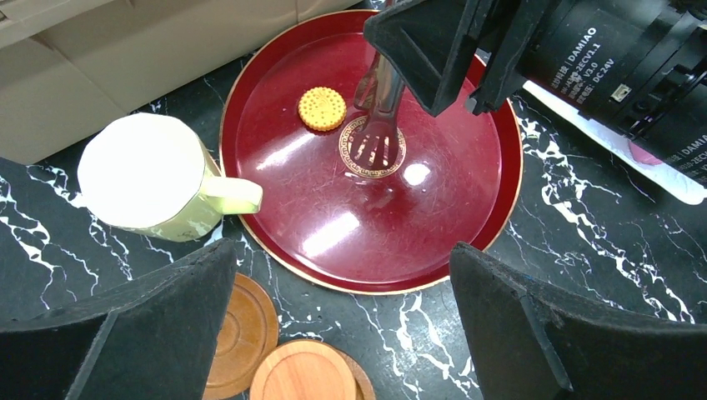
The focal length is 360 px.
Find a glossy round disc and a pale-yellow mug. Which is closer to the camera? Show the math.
Glossy round disc: pixel (362, 228), depth ≈ 35.6 cm
Pale-yellow mug: pixel (157, 192), depth ≈ 23.9 cm
Compare the depths: 23.9 < 35.6
Closer: pale-yellow mug
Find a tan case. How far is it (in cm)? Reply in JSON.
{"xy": [109, 53], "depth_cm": 28.3}
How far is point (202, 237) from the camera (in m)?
0.345
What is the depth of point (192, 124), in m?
0.371
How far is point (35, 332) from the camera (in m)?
0.054
